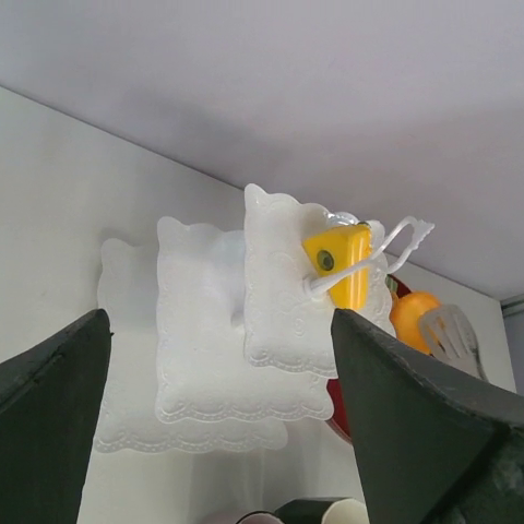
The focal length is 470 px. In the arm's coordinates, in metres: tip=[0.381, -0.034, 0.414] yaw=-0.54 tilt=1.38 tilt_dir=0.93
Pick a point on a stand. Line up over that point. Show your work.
Stand: pixel (198, 360)
Where the gripper would land: (31, 443)
Error right in the image ≈ 0.119 m
Error up in the image ≈ 0.068 m
Image right, in the arm's axes = (cos(yaw), sin(yaw)) = (cos(-0.54), sin(-0.54)) = (0.858, -0.514)
Image up, in the arm's axes = (-sin(yaw), cos(yaw)) = (0.514, 0.858)
Move = error right * image right + error up * image up = 0.119 * (0.858, -0.514) + 0.068 * (0.514, 0.858) = (0.137, -0.003) m
Goal = tip + move = (0.381, -0.034) + (0.137, -0.003) = (0.518, -0.037) m
Distance to move = sqrt(0.137^2 + (-0.003)^2) = 0.137 m
Already lined up (within 0.02 m)? 0.137 >= 0.02, so no
